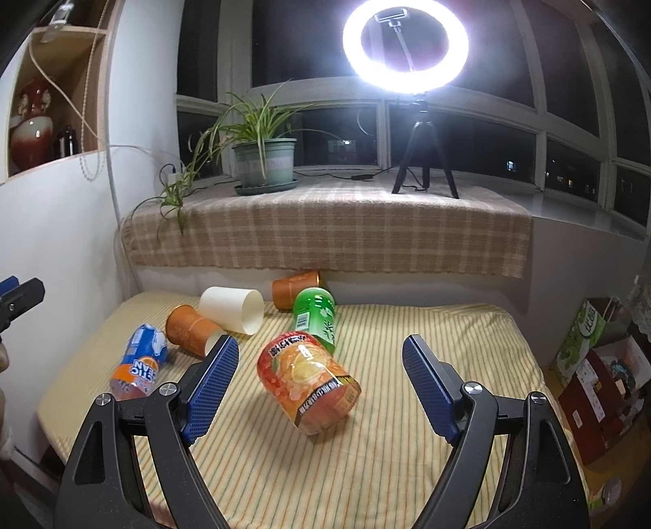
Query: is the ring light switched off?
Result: No, it's lit.
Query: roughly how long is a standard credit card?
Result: About 8.6 cm
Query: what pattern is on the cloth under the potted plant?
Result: It has a checked plaid pattern in beige and brown tones.
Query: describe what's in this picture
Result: Cups, a green can and labelled bottles or containers lie on a yellow cloth between dark gripper jaws, with a potted plant and a lit ring light on a window ledge behind.
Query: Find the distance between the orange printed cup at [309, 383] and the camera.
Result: 213 millimeters
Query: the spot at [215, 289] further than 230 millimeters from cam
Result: yep
